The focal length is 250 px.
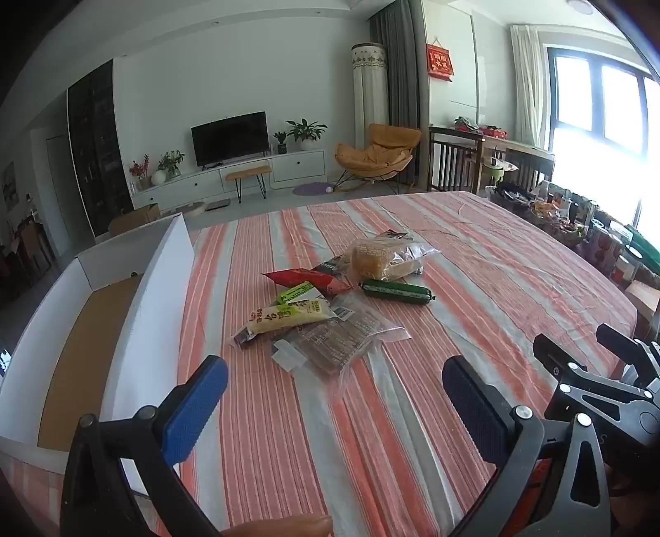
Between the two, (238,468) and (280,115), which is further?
(280,115)

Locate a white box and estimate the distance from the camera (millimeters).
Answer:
(161, 297), 271 millimeters

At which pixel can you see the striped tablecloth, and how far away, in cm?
(474,280), 37.3 cm

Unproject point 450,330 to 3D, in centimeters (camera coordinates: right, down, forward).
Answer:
(14.9, 5.8, 29.6)

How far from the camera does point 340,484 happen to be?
0.163m

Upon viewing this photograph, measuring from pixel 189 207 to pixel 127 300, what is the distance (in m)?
2.436

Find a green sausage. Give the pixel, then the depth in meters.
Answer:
[397,291], 0.337 meters

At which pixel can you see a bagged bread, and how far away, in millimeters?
[385,255], 320 millimeters

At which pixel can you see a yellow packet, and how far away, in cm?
(291, 319), 28.2 cm

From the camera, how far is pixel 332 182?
2.609 meters

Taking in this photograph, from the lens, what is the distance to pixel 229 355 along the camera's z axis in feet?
0.925

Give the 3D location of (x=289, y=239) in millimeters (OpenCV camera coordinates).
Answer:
(-92, -92, 519)

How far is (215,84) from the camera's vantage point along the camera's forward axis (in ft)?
6.359

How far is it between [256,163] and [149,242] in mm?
2441

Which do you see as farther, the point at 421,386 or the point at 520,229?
the point at 520,229

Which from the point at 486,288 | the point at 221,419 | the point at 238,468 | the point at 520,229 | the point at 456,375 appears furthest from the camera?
the point at 520,229

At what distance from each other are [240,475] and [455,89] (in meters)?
3.153

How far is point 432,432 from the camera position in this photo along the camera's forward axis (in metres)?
0.194

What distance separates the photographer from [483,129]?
6.744ft

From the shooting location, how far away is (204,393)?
0.268ft

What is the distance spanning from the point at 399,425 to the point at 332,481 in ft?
0.266

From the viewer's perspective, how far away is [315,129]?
2524 mm
